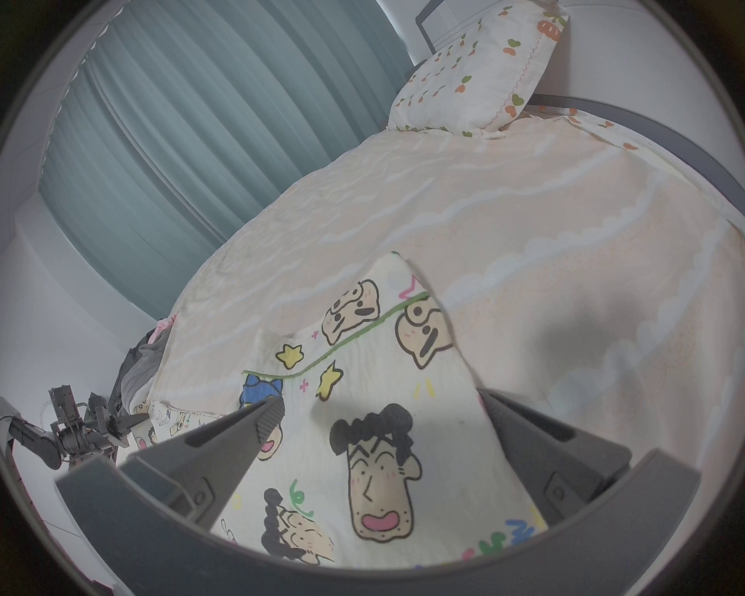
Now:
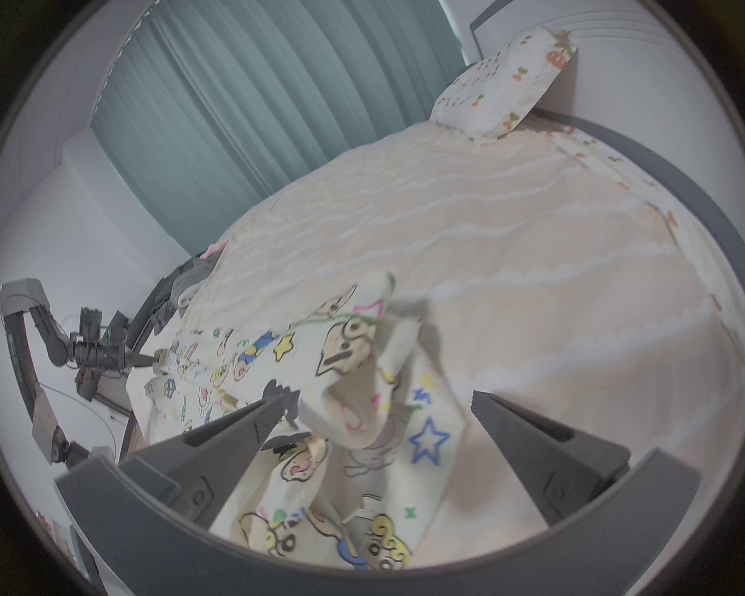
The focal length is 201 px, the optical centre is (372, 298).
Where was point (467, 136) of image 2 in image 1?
[459, 132]
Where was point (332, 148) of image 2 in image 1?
[284, 181]
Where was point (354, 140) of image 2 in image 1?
[306, 168]
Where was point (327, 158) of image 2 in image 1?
[279, 191]
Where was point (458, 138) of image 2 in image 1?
[443, 137]
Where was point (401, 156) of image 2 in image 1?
[370, 173]
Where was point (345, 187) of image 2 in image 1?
[301, 230]
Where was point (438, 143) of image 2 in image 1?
[418, 148]
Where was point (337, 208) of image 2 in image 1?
[292, 272]
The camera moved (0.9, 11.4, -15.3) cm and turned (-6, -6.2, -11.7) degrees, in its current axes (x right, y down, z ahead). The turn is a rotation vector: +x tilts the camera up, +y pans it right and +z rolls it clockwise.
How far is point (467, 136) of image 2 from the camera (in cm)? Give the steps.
In image 1: (459, 132)
Lens distortion: too large to triangulate
Depth by eye ≈ 38.3 cm
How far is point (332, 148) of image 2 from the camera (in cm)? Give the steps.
In image 1: (284, 181)
Lens distortion: too large to triangulate
Depth by eye ≈ 120.6 cm
